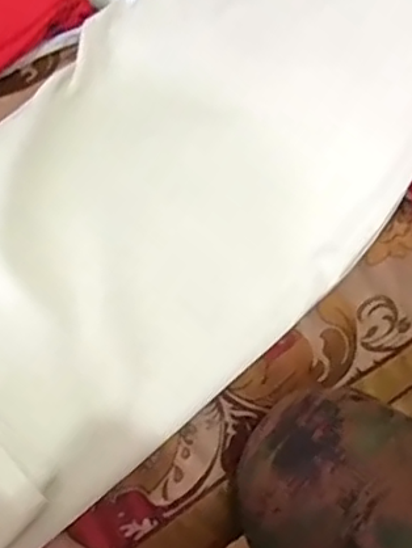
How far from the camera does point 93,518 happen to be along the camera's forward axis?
40.6 centimetres

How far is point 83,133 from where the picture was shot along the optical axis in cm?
51.2

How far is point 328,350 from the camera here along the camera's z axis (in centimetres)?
47.7

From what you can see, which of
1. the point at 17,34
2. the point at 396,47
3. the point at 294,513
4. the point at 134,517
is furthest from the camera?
the point at 17,34

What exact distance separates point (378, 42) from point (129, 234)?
0.211 metres

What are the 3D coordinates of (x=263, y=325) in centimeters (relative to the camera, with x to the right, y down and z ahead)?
(3.4, 3.1, 43.9)

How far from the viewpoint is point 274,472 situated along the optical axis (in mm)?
381

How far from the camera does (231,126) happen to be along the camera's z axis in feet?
1.686

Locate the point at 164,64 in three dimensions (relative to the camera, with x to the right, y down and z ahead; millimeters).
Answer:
(-30, -148, 535)

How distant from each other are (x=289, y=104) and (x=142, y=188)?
0.385ft

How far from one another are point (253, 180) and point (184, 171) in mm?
47

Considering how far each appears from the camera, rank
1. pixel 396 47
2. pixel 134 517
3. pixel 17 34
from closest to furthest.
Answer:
pixel 134 517
pixel 396 47
pixel 17 34

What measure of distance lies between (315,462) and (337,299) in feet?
0.446

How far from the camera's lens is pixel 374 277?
49.5 centimetres

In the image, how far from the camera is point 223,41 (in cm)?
52.6

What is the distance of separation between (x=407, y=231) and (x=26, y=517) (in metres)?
0.309

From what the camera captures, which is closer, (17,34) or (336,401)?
(336,401)

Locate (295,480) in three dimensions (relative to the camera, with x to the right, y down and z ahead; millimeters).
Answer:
(46, 107, 374)

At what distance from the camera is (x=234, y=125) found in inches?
20.24

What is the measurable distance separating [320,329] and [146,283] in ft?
0.389

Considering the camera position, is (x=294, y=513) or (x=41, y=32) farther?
(x=41, y=32)

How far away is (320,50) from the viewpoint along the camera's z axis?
20.24 inches
